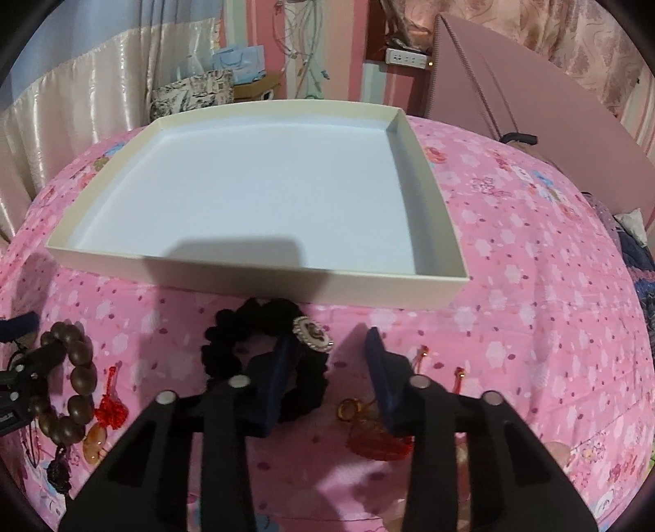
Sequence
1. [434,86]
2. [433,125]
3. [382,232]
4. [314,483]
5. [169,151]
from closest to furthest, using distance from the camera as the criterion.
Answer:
[314,483], [382,232], [169,151], [433,125], [434,86]

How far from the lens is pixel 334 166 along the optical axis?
0.214 metres

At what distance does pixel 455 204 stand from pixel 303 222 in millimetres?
129

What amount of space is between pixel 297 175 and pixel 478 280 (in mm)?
164

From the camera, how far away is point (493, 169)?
0.226 meters

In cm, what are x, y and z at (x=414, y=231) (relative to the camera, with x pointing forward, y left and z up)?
(16.9, -6.1, 2.7)

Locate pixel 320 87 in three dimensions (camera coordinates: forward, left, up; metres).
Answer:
(0.773, 0.027, 0.686)

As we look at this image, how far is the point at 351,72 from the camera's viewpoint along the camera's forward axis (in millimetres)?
721

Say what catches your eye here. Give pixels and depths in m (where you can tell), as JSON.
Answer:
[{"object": "white tray", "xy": [287, 282], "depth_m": 0.120}, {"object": "black scrunchie", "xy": [229, 352], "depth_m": 0.109}, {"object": "white oval charm", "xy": [313, 334], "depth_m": 0.112}, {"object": "amber ring", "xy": [342, 411]}]

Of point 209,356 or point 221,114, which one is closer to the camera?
point 209,356

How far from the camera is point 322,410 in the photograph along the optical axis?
0.345 ft

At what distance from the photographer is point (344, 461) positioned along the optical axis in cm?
9.0

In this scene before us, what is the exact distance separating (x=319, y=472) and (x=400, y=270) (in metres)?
0.123

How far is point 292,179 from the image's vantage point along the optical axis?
20.1 centimetres

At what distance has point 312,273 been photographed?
11.2 centimetres

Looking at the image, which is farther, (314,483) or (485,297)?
(485,297)

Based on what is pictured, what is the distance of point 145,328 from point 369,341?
0.430 ft

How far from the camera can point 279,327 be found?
0.383 ft
